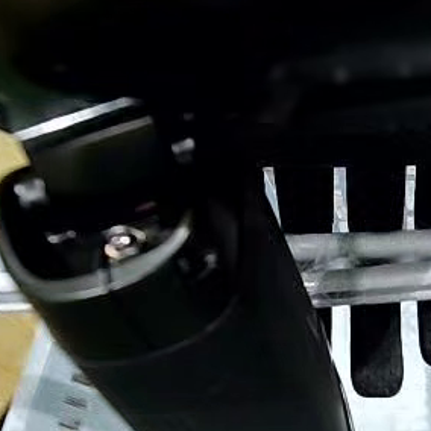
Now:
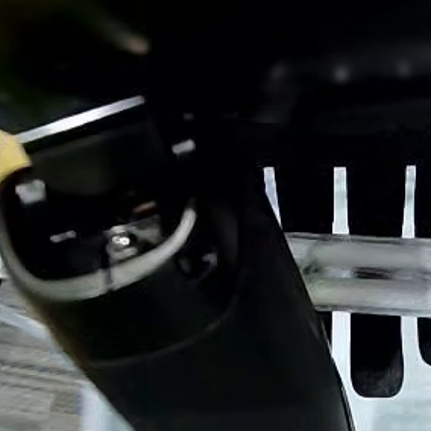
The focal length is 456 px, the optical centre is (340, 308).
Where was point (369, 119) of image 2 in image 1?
on the gripper
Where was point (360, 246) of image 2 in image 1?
moved
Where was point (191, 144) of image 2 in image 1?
on the gripper
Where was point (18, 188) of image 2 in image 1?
on the gripper
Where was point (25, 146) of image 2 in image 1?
on the gripper
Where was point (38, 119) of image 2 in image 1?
on the gripper
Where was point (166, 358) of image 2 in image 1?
on the gripper
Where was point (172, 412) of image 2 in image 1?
on the gripper
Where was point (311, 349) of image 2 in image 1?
on the gripper
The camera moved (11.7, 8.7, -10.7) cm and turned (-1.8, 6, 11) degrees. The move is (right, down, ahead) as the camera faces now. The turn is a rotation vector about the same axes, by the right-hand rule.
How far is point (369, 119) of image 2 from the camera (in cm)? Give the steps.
In image 1: it moves with the camera, so can't triangulate
Depth ~ 6.0 cm
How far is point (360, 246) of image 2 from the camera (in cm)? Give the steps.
In image 1: it moved, so can't triangulate
Depth ~ 9.6 cm
